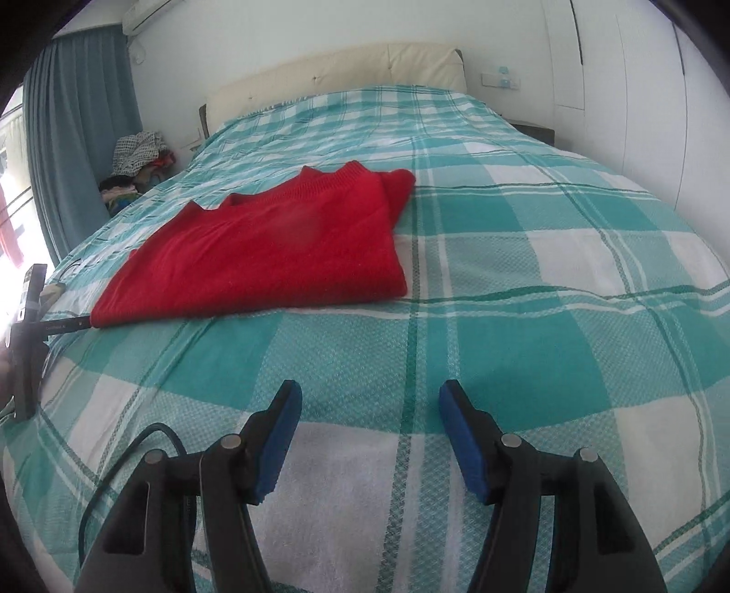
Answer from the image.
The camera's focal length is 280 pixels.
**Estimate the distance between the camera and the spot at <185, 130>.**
~1490 millimetres.

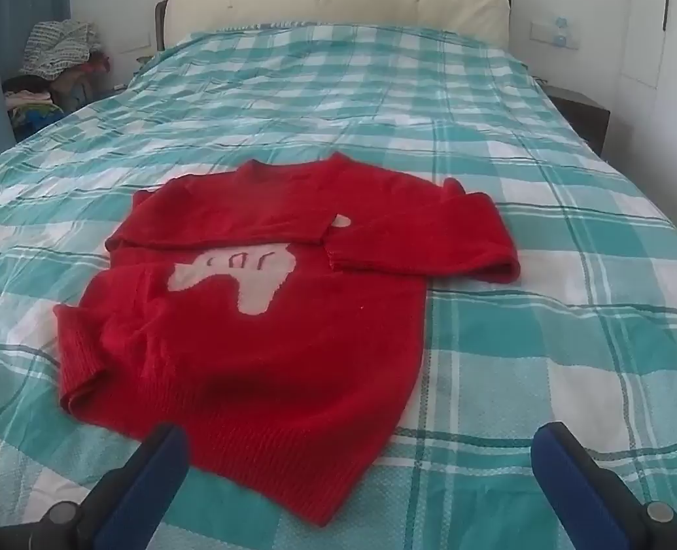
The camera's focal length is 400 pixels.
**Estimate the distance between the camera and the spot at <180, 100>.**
~1159 millimetres.

